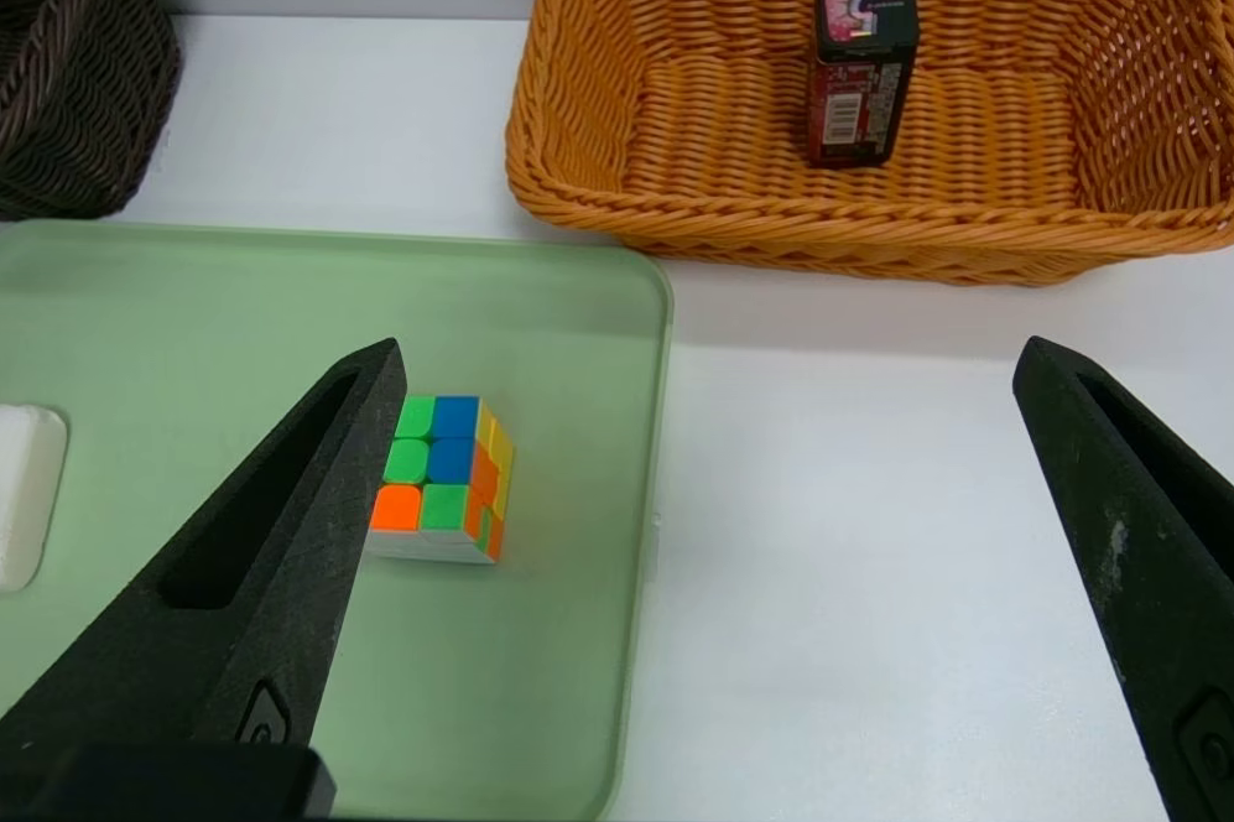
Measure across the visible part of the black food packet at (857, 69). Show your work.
True size: about 4.2 cm
Edge pixels: (812, 67), (911, 72)
Size in the image = sqrt((911 - 812)^2 + (72 - 67)^2) = 99 px
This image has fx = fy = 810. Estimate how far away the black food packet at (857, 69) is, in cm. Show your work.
Distance = focal length * true size / size in the image = 810 * 4.2 / 99 = 34.4 cm
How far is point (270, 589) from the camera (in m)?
0.075
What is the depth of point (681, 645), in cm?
33.3
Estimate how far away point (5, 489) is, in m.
0.356
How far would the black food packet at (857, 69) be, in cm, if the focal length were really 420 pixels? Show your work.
Distance = focal length * true size / size in the image = 420 * 4.2 / 99 = 17.8 cm
